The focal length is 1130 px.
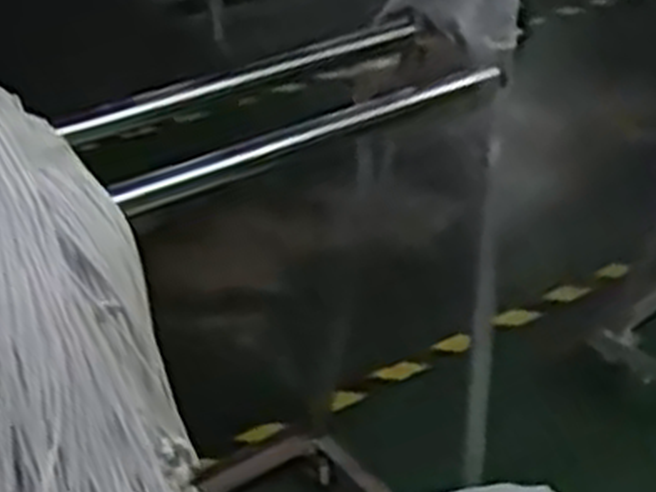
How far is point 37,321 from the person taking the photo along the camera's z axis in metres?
0.91

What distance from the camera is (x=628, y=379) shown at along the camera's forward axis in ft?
6.85

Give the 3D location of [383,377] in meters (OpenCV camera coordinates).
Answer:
(0.110, 0.263, 2.234)

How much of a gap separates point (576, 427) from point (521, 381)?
0.14 metres

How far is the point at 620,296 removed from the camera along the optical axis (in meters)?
2.21

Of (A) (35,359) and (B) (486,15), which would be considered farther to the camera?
(B) (486,15)

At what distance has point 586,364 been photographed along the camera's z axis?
6.901 feet

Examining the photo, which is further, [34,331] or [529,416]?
[529,416]

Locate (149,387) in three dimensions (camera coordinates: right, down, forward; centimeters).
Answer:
(-16.2, 12.9, 102.1)

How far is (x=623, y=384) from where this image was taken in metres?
2.08

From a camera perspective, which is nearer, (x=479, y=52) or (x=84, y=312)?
(x=84, y=312)

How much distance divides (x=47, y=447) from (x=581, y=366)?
139.1 cm

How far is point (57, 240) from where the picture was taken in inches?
37.31

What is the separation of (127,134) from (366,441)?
1.09 m

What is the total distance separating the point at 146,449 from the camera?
99.1 cm

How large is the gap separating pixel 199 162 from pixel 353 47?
42.9 centimetres

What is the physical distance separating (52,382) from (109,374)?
6.0 cm

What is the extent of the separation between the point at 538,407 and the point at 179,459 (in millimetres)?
1120

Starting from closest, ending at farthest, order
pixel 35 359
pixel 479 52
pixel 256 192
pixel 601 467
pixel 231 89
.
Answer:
pixel 35 359
pixel 231 89
pixel 479 52
pixel 601 467
pixel 256 192

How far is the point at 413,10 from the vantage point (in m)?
1.36

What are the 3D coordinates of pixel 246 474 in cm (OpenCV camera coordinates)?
(-13.3, 37.1, 180.9)

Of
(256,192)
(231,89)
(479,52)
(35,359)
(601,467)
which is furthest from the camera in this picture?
(256,192)

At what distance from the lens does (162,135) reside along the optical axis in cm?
121.0
